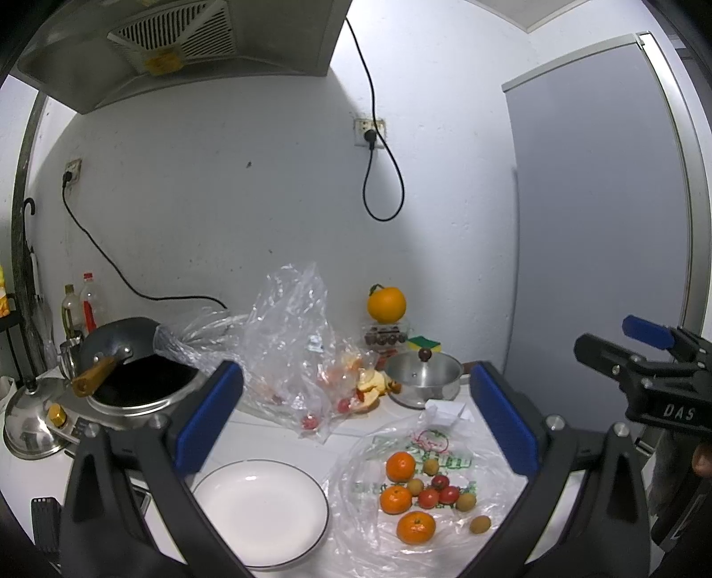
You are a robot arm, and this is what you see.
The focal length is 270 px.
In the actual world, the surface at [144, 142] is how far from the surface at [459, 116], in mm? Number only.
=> 1007
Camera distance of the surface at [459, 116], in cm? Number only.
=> 74.2
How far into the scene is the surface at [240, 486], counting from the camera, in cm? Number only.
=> 27.6
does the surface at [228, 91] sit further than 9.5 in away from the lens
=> yep
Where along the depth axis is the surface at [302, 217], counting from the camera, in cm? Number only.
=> 68.9
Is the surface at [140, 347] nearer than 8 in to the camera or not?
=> nope
